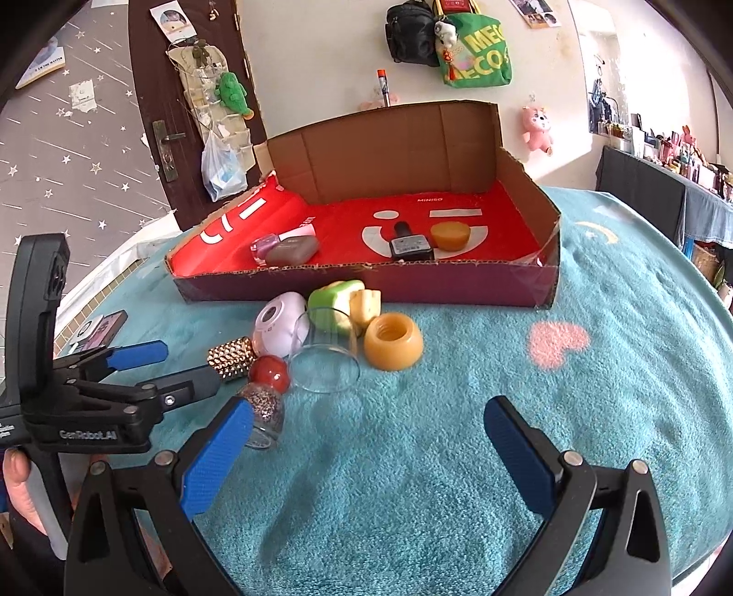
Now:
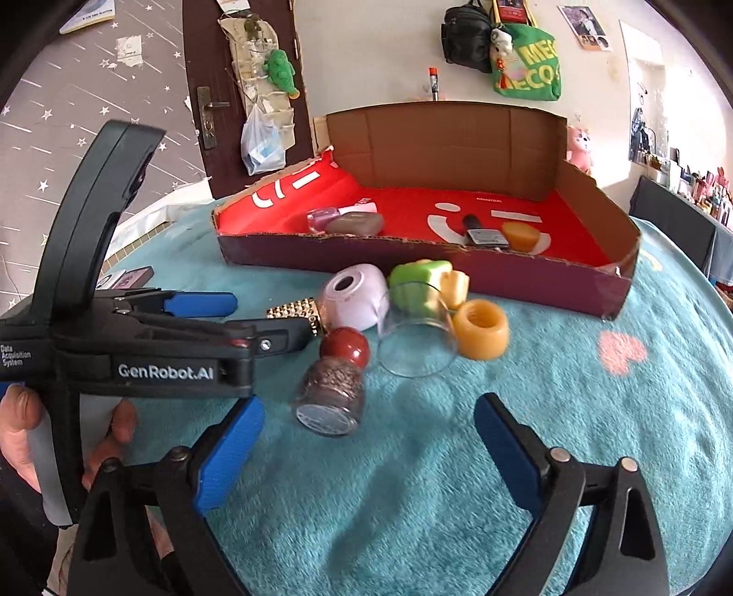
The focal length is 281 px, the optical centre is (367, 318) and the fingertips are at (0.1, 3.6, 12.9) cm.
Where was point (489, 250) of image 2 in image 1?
[393, 264]
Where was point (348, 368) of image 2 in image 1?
[265, 392]
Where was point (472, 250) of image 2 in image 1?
[377, 266]
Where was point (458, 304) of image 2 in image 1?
[367, 321]
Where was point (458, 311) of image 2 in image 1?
[368, 328]
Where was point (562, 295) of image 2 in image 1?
[487, 292]
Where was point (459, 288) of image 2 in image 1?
[366, 306]
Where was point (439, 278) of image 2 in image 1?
[347, 299]
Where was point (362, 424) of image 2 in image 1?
[282, 439]
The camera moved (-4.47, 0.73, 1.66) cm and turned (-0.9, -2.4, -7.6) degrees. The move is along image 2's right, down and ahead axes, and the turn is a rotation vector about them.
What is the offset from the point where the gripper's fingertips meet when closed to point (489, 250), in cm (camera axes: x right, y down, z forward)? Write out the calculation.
In image 1: (393, 264)
Lens distortion: too large to triangulate
Depth ≈ 15.1 cm
Right of the camera ≈ 7.2 cm
Down from the camera ≈ -4.0 cm
Offset = (right, down, depth) - fingertips = (7.2, -4.0, 15.1) - (0.1, 3.6, 12.9) = (7.1, -7.6, 2.2) cm
Between the fingers? no
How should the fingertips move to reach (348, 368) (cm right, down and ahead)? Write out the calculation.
In image 1: (265, 392)
Lens distortion: too large to triangulate
Depth ≈ 12.4 cm
Right of the camera = (x - centre x) · depth / focal length = (348 - 367) · 12.4 / 281 = -0.8 cm
Down from the camera = (y - centre y) · depth / focal length = (368 - 318) · 12.4 / 281 = 2.2 cm
Offset = (right, down, depth) - fingertips = (-0.8, 2.2, 12.4) - (0.1, 3.6, 12.9) = (-0.9, -1.4, -0.5) cm
Between the fingers? maybe
